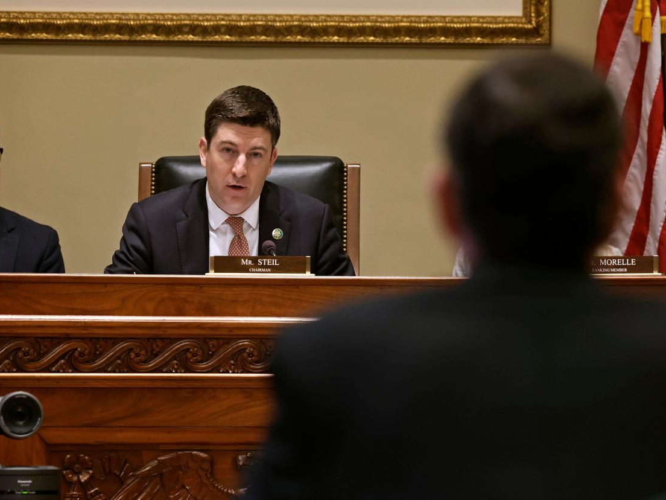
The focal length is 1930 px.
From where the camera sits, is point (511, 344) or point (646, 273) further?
point (646, 273)

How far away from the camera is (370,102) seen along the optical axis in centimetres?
911

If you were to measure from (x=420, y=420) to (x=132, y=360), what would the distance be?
9.16 ft

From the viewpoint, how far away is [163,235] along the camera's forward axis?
6.71 m

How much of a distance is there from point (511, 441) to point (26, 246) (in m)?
5.65

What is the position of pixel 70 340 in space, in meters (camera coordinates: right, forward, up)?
(-0.60, 4.41, -0.21)

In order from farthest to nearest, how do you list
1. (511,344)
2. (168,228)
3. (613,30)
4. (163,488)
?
(613,30), (168,228), (163,488), (511,344)

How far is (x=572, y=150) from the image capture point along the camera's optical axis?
170 centimetres

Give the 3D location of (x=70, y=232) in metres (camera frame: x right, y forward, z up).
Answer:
(-1.23, 9.03, 0.08)

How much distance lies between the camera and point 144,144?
9042mm

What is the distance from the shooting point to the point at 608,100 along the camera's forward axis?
5.68 feet

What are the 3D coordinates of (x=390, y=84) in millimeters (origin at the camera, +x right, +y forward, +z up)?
(269, 9109, 780)

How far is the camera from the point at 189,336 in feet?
14.6

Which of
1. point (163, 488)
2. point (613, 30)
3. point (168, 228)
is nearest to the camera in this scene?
point (163, 488)

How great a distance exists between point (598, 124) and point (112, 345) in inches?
111

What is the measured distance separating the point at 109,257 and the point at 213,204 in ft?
7.47

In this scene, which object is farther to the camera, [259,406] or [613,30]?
[613,30]

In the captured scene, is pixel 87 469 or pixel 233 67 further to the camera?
pixel 233 67

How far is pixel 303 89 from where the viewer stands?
9.08 meters

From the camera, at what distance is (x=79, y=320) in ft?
14.4

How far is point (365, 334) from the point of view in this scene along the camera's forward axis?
5.57 ft

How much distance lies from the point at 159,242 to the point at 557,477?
5.12m

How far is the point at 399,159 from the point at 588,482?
7503 mm
